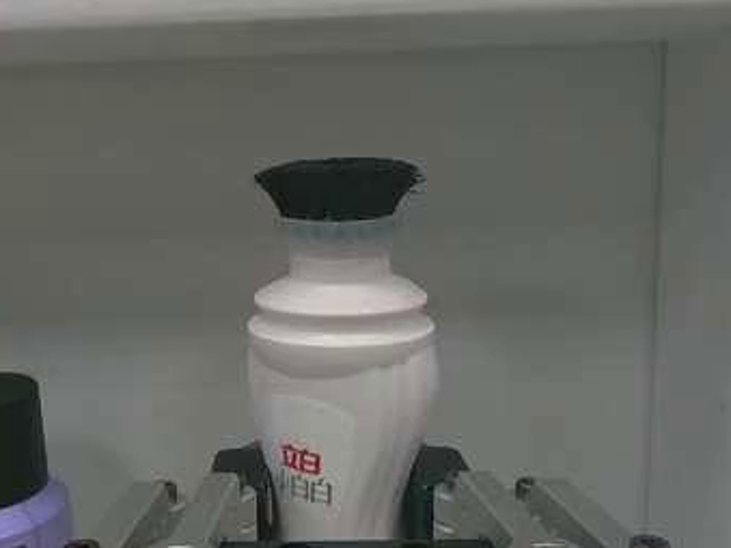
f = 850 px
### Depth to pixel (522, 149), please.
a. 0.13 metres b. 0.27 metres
b

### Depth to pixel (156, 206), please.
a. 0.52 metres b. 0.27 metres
b

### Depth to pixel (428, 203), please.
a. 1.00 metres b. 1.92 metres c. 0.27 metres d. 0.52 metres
c

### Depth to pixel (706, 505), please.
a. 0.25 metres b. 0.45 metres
a

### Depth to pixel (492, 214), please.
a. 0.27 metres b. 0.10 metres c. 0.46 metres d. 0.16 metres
a

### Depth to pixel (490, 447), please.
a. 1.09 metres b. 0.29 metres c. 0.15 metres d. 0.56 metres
b

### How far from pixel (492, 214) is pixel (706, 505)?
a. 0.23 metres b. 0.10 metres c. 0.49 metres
b

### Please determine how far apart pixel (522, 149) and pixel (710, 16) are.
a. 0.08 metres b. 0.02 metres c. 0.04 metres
a

